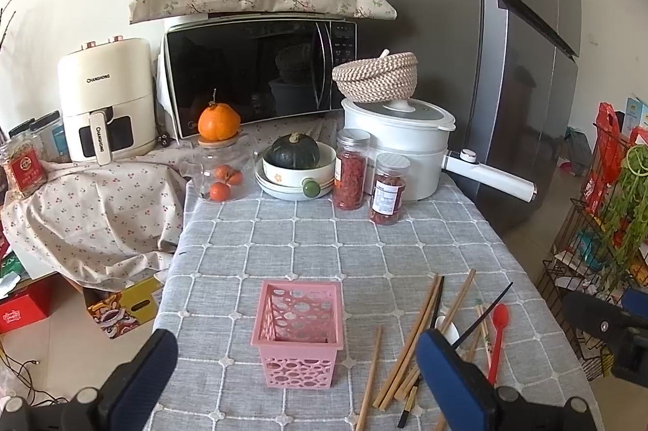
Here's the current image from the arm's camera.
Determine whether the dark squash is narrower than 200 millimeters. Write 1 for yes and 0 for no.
1
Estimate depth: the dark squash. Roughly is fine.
541 millimeters
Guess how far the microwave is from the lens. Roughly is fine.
556 millimeters
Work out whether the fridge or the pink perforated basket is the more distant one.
the fridge
